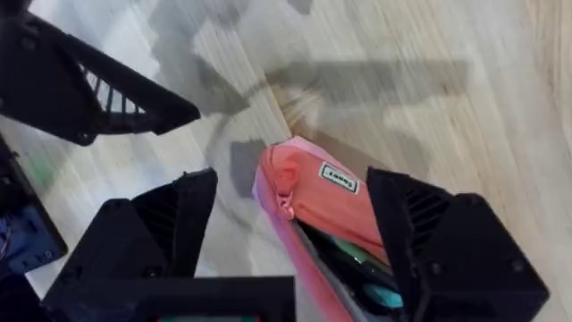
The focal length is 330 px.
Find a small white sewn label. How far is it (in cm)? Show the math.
Pixel: (331, 173)
Edge pixels: (320, 168), (358, 187)
Span in pixels = sqrt((358 - 320)**2 + (187 - 168)**2) = 42 px
Physical span ~ 3.7 cm
Depth = focal length * physical span / span in pixels = 330 * 3.7 / 42 = 29.1 cm
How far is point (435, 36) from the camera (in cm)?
28.8
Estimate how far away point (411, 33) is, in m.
0.29
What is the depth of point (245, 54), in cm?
30.8
